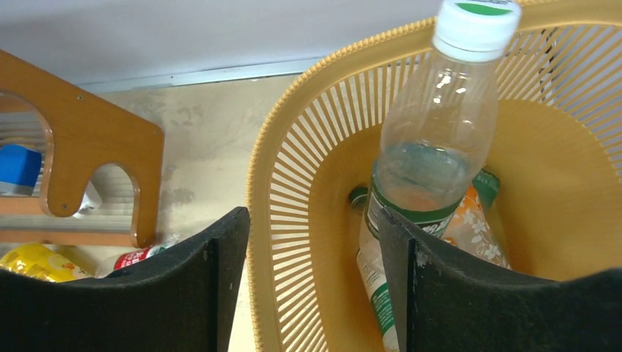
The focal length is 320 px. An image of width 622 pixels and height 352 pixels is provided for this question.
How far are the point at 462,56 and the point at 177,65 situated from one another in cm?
49.6

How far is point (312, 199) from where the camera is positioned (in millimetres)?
222

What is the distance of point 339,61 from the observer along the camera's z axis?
0.533 feet

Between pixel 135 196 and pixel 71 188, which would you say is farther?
pixel 135 196

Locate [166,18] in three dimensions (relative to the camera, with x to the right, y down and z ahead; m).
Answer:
(-0.192, -0.206, 0.399)

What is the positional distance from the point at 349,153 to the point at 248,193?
0.364 ft

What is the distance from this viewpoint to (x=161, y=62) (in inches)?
19.68

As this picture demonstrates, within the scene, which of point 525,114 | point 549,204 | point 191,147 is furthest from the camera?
point 191,147

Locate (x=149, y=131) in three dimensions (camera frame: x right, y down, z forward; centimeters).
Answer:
(-25.4, -7.4, 47.7)

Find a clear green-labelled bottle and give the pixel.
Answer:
(429, 147)

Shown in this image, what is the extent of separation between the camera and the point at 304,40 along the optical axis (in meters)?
0.453

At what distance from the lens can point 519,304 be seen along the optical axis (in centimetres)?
4.8

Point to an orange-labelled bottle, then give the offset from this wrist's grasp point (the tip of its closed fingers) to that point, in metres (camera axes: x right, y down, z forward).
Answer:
[469, 224], offset (0.139, 0.023, 0.133)

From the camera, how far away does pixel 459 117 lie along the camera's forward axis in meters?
0.152

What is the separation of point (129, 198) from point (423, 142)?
1.617 feet

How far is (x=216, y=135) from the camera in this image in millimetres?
499

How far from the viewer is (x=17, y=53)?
46.0 cm

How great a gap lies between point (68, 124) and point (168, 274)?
37.6 centimetres

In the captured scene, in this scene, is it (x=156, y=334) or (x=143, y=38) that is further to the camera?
(x=143, y=38)
